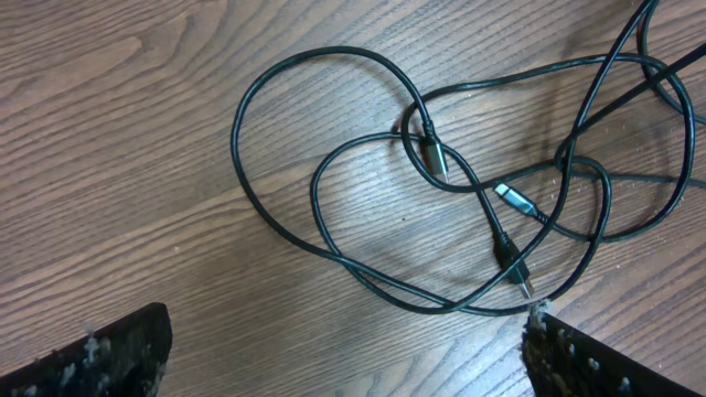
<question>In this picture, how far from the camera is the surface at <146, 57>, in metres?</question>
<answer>0.243 metres</answer>
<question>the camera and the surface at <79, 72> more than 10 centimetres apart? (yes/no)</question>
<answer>yes</answer>
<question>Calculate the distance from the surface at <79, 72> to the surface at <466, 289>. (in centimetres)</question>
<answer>30.8 centimetres</answer>
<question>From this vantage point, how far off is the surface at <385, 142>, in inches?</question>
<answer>9.9 inches</answer>
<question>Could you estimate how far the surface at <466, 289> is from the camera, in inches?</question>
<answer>10.1 inches</answer>
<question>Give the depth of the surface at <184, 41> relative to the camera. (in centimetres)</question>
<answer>24.3 centimetres</answer>
